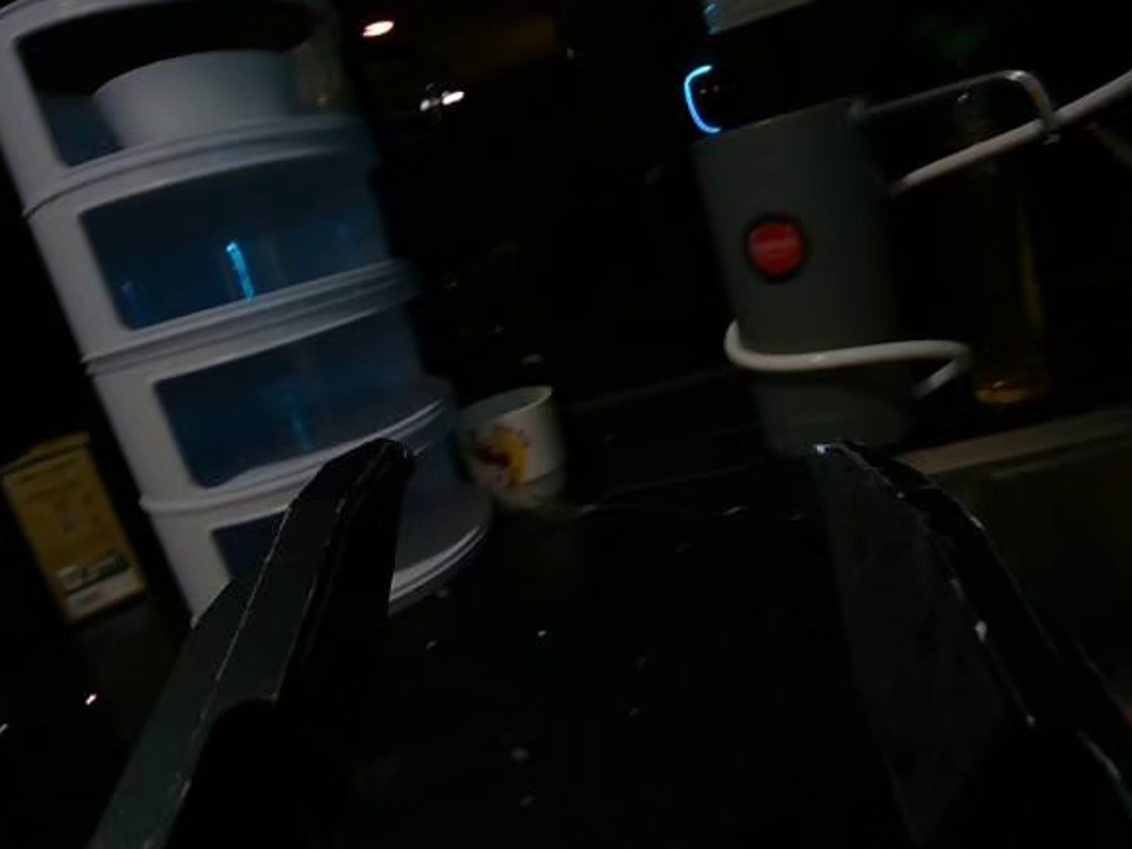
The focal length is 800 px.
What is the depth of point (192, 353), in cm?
47.5
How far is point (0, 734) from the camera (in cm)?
51.9
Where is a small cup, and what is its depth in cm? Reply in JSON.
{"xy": [509, 429], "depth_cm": 61.9}
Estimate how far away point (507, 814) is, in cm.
31.9
